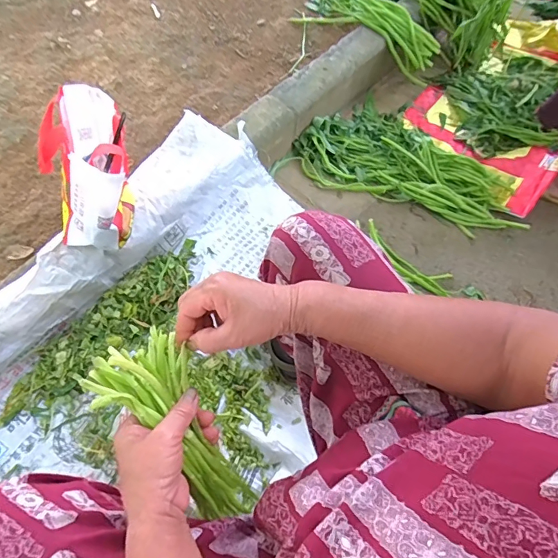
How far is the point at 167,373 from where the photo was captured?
16.22 inches

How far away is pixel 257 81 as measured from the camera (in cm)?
116.8

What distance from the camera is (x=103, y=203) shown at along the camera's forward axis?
0.700m

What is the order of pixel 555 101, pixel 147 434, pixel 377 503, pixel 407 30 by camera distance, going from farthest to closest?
pixel 407 30 → pixel 555 101 → pixel 147 434 → pixel 377 503

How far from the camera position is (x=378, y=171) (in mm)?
1111

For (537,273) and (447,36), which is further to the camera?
(447,36)

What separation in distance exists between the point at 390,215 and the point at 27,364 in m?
0.864

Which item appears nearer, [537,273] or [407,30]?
[537,273]

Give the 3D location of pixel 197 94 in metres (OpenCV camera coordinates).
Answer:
(-0.212, -0.479, 1.126)

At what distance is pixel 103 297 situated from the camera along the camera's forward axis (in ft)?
2.940

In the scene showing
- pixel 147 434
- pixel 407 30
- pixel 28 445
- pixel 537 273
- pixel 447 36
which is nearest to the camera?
pixel 147 434

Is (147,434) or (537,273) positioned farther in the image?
(537,273)

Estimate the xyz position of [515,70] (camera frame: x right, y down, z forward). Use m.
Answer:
(0.741, -0.653, 1.360)

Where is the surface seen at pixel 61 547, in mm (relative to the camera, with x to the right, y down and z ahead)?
(-173, 214, 346)

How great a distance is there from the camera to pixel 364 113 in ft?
4.051

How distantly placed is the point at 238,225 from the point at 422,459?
30.68 inches

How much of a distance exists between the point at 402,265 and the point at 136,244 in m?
0.586

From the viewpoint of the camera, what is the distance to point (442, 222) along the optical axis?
3.533 feet

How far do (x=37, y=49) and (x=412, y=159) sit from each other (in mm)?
1040

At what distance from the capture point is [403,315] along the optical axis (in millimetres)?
389

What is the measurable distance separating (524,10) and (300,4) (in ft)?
3.027

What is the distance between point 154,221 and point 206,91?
0.455m

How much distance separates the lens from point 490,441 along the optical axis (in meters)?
0.285
